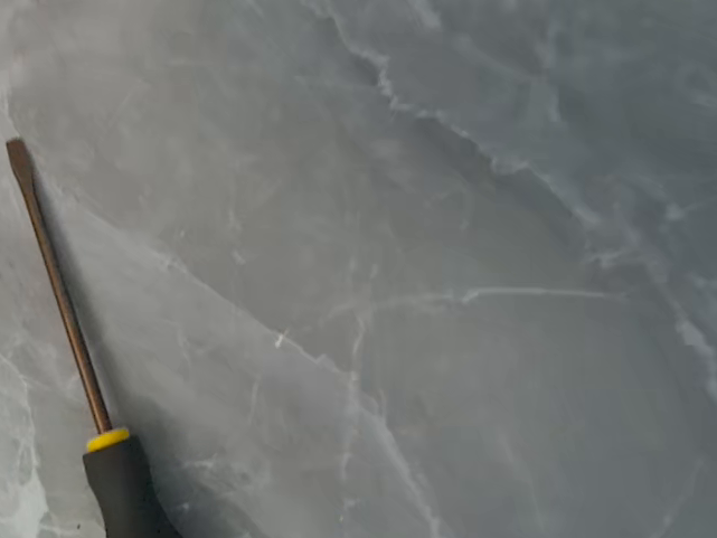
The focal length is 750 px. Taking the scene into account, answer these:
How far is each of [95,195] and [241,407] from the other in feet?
0.259

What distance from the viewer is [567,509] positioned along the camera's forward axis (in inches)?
9.83

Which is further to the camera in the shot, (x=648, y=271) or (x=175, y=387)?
(x=648, y=271)

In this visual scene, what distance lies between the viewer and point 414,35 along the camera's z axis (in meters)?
0.259

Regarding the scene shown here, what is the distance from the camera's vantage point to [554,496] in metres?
0.250

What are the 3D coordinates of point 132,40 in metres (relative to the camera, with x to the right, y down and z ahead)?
(-0.074, -0.072, 0.244)

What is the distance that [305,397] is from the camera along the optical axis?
0.791 ft

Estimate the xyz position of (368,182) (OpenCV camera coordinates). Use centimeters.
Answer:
(0.1, -2.5, 25.2)

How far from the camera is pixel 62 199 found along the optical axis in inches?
9.22

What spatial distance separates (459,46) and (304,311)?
91 millimetres

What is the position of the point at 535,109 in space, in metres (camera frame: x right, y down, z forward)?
(0.047, -0.045, 0.262)

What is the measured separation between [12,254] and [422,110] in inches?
5.38

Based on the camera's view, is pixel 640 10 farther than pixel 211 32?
Yes

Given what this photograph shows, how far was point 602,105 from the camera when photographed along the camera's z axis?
266 mm

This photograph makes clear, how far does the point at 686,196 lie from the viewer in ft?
0.873

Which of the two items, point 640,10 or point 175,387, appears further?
point 640,10

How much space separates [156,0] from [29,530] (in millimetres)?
169

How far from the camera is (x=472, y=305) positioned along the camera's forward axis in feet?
0.828

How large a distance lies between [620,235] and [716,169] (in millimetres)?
31

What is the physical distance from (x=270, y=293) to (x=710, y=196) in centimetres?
12.5

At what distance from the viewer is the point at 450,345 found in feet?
0.820
